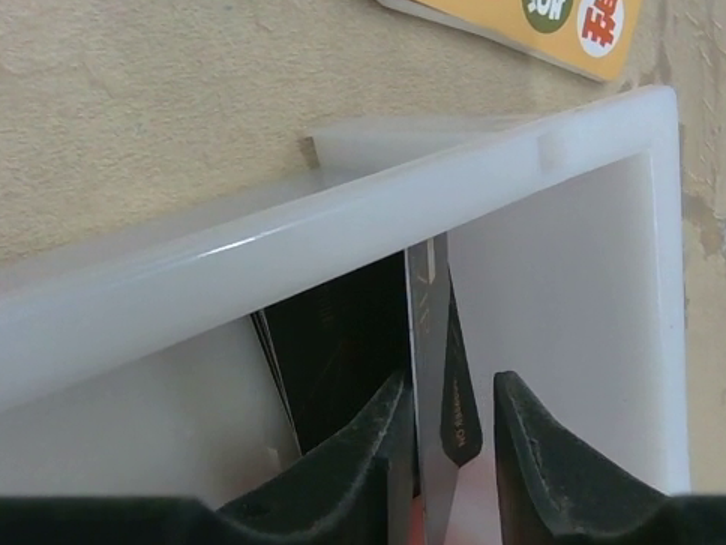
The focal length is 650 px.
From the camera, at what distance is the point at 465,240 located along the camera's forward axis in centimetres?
16.6

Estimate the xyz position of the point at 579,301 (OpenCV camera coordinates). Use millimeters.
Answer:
(49, 6, 141)

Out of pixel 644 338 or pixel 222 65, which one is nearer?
pixel 644 338

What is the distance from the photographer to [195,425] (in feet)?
0.535

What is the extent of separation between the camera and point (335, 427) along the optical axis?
17.1 centimetres

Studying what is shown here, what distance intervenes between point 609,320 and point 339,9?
0.100 m

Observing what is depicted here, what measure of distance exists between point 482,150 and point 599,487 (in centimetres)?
5.1

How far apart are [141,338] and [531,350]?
109 millimetres

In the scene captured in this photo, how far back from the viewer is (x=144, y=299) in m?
0.075

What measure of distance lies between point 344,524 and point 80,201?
10.3cm

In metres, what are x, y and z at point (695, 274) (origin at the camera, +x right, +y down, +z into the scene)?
(0.147, 0.000, 0.271)

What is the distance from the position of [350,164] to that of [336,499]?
0.314 feet

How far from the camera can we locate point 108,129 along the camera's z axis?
0.476 feet

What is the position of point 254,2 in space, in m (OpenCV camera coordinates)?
(-0.024, -0.061, 0.156)

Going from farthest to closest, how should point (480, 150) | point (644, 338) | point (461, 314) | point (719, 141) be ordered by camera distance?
point (719, 141)
point (461, 314)
point (644, 338)
point (480, 150)

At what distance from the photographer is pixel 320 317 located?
0.163m

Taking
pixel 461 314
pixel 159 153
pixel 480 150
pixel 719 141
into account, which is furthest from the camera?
pixel 719 141

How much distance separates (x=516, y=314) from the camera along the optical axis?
0.528 ft

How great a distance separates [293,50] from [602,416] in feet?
0.377

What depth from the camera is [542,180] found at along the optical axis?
4.07 inches

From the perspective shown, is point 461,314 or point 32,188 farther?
point 461,314

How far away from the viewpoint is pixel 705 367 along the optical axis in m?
0.289
